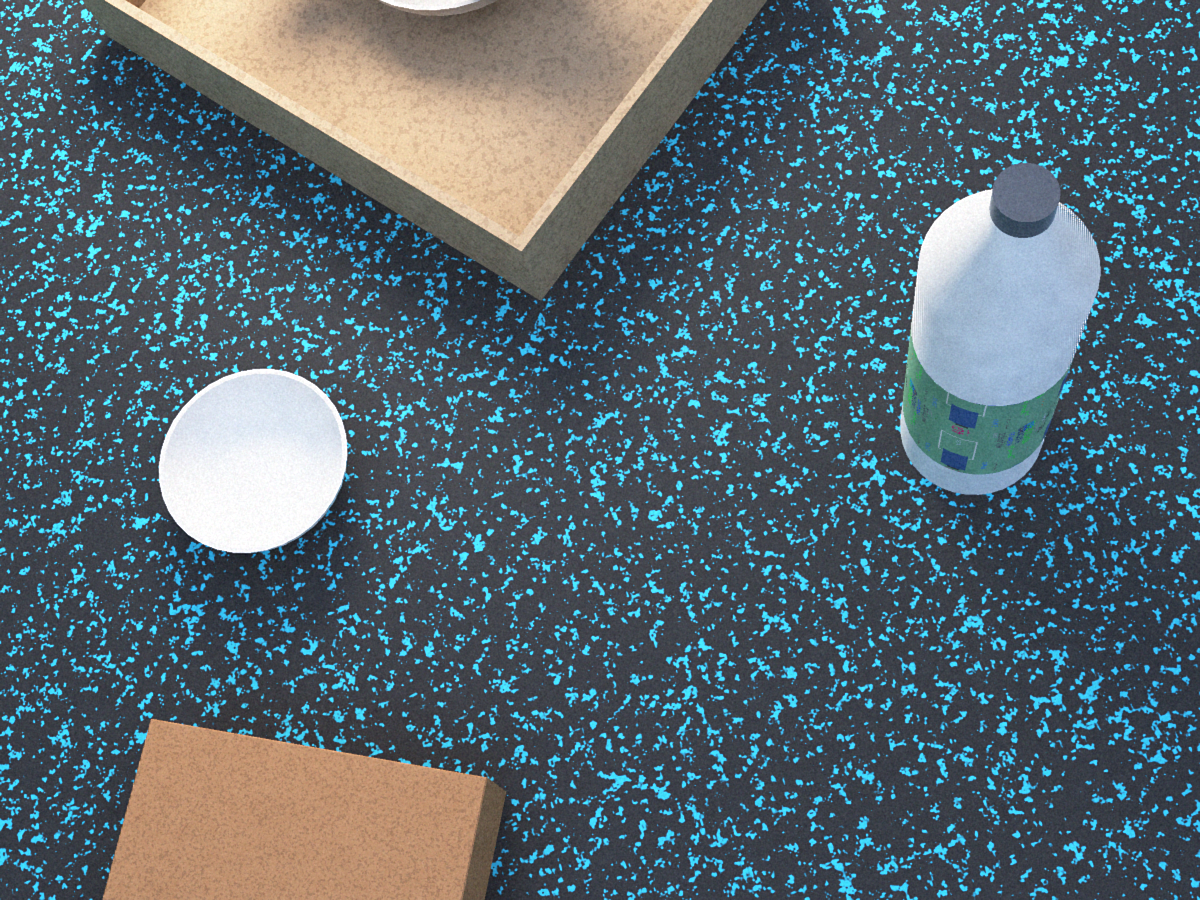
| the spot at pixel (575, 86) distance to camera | 116 cm. |
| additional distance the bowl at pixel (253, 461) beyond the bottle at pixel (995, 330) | 29 cm. |
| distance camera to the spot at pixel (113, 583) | 108 cm. |
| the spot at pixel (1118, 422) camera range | 103 cm. |
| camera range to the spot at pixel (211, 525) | 107 cm. |
